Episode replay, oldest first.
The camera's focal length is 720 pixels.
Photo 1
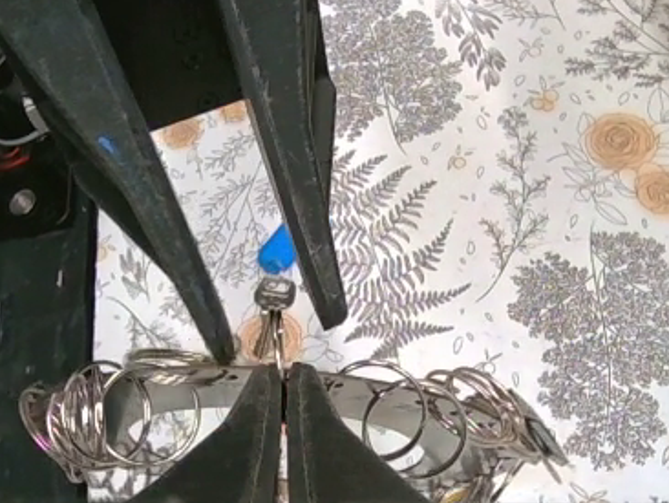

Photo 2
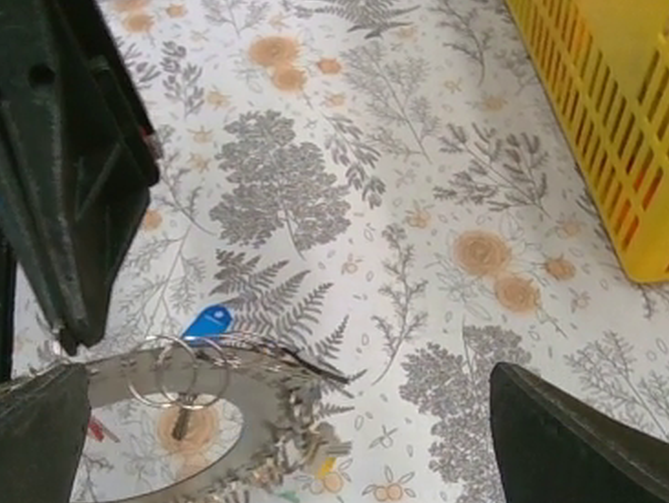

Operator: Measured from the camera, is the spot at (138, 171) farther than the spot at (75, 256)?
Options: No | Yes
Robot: Yes
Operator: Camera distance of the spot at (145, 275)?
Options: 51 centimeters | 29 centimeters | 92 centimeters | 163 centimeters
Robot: 51 centimeters
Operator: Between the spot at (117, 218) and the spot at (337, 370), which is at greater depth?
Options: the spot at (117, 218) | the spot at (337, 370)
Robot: the spot at (337, 370)
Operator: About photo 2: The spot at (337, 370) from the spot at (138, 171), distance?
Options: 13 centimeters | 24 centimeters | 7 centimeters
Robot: 24 centimeters
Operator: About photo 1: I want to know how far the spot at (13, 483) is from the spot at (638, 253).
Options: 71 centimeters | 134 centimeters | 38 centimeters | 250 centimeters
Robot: 38 centimeters
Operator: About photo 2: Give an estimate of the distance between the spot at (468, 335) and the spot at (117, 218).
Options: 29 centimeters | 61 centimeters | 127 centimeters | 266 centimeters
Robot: 29 centimeters
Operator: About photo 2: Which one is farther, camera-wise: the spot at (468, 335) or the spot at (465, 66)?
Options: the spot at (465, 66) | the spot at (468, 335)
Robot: the spot at (465, 66)
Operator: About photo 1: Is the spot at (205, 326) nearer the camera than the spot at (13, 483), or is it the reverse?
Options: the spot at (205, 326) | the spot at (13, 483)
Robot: the spot at (205, 326)
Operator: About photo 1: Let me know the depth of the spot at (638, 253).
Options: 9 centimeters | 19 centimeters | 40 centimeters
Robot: 40 centimeters
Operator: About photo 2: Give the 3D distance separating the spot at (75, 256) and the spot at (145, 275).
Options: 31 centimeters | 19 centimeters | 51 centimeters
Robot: 31 centimeters
